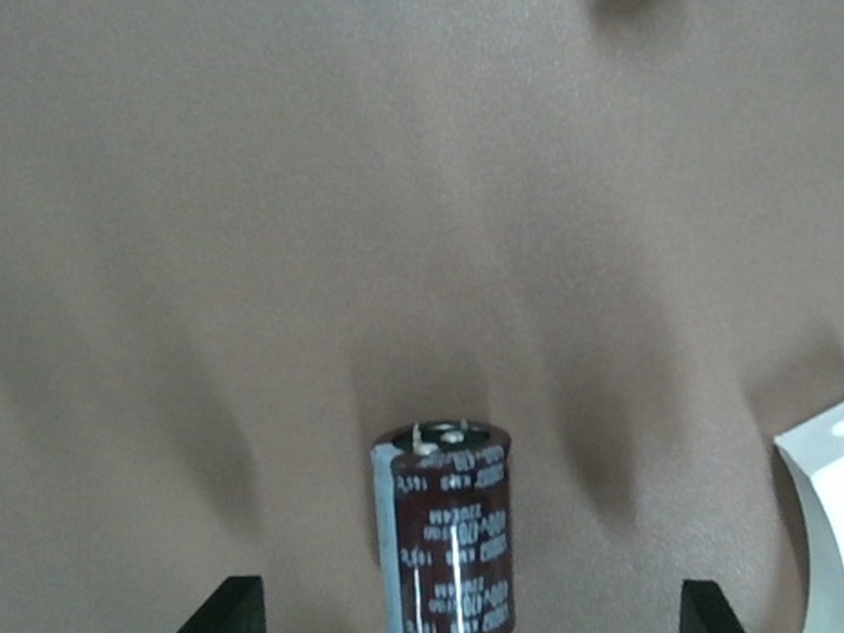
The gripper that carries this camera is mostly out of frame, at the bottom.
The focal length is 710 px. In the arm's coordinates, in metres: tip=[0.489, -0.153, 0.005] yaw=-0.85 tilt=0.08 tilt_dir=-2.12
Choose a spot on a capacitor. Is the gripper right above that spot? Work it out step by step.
Capacitor: at (446, 539)
Spot straight below the gripper: (472, 618)
Error right in the image ≈ -0.004 m
Error up in the image ≈ 0.026 m
Image right, in the arm's axes = (cos(yaw), sin(yaw)) = (cos(-0.85), sin(-0.85)) = (0.660, -0.751)
Image up, in the arm's axes = (-sin(yaw), cos(yaw)) = (0.751, 0.660)
Move = error right × image right + error up × image up = -0.004 × (0.660, -0.751) + 0.026 × (0.751, 0.660) = (0.017, 0.020) m
Goal = tip + move = (0.489, -0.153) + (0.017, 0.020) = (0.506, -0.133) m
Length of the move = √(0.017² + 0.020²) = 0.026 m
Lined up (within 0.02 m)? 0.026 ≥ 0.02, so no
